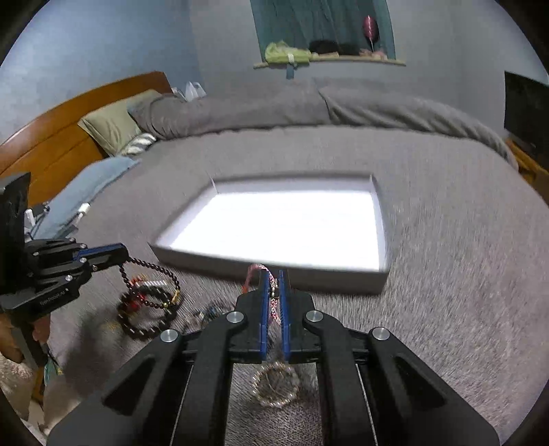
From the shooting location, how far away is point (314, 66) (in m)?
1.691

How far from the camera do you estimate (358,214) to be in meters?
0.273

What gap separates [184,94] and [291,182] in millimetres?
2086

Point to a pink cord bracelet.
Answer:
(252, 269)

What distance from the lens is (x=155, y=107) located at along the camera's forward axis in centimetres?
96.1

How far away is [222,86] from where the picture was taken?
79.78 inches

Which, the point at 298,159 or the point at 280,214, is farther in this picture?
the point at 298,159

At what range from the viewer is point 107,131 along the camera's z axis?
860 mm

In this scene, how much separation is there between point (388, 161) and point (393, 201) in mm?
165

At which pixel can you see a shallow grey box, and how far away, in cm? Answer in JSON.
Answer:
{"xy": [377, 191], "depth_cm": 25.7}

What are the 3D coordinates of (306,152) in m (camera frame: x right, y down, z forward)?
(0.086, -0.177, 0.491)

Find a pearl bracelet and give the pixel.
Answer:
[274, 387]

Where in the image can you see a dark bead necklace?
(150,266)

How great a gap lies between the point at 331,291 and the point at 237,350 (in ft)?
0.475

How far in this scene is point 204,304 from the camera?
20.7 cm

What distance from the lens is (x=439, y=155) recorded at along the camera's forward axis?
384 mm

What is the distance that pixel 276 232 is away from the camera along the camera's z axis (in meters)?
0.281

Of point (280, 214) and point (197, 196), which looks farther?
point (197, 196)

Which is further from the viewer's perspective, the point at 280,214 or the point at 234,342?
the point at 280,214

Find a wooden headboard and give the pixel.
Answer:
(51, 134)

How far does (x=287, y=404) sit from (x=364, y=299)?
0.116m

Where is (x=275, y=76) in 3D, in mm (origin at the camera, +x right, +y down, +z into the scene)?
(42, -1575, 1840)
